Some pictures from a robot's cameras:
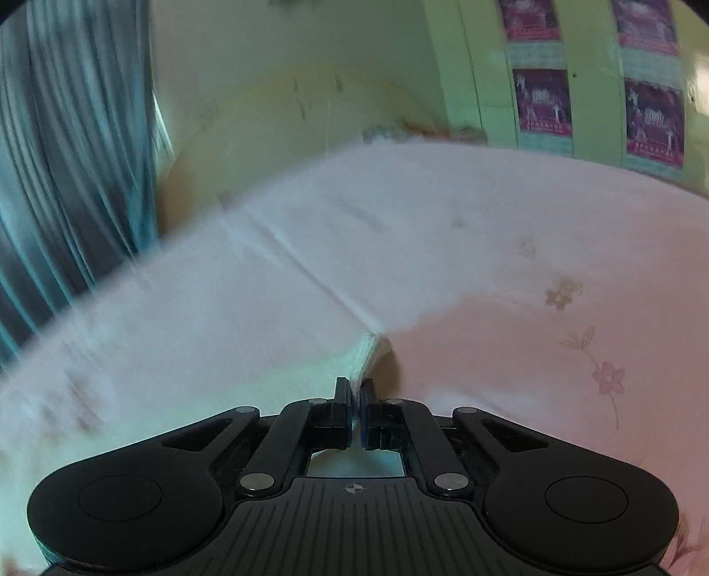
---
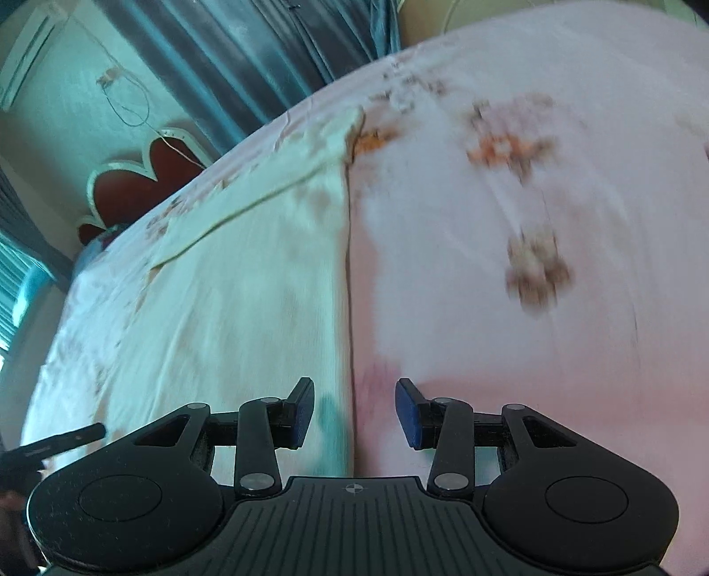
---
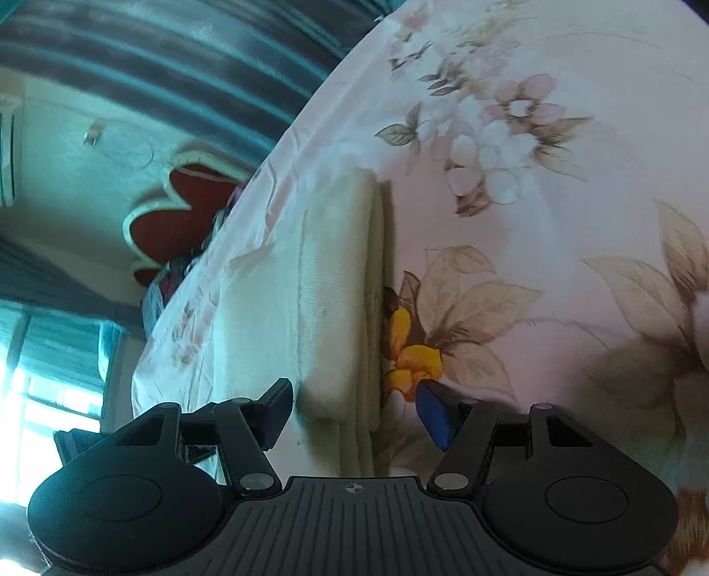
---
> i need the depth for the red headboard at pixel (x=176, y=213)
Approximately 1.76 meters
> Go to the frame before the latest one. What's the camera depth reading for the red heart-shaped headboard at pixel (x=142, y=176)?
Approximately 1.70 meters
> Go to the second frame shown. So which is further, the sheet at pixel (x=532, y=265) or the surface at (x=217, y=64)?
The surface at (x=217, y=64)
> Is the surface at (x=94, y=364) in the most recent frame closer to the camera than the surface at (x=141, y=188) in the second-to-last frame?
No
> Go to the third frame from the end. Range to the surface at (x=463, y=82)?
Approximately 1.86 meters
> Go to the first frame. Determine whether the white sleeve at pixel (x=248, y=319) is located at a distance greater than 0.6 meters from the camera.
No
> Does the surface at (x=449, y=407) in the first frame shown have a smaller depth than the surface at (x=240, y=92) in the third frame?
Yes
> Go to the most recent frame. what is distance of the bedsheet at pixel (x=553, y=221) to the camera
Approximately 0.12 meters
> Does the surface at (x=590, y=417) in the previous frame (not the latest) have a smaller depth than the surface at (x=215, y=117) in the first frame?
Yes
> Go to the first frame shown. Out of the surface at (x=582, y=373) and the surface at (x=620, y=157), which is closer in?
The surface at (x=582, y=373)
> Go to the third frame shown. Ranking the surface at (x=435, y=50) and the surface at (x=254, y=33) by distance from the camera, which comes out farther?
The surface at (x=254, y=33)
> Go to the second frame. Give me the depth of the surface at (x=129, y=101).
Approximately 1.35 meters
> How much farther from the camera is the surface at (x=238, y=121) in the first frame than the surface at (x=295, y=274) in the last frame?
1.16 meters
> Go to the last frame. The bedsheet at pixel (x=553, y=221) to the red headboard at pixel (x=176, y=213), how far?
Approximately 2.08 meters
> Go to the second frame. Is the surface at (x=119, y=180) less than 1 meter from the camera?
No
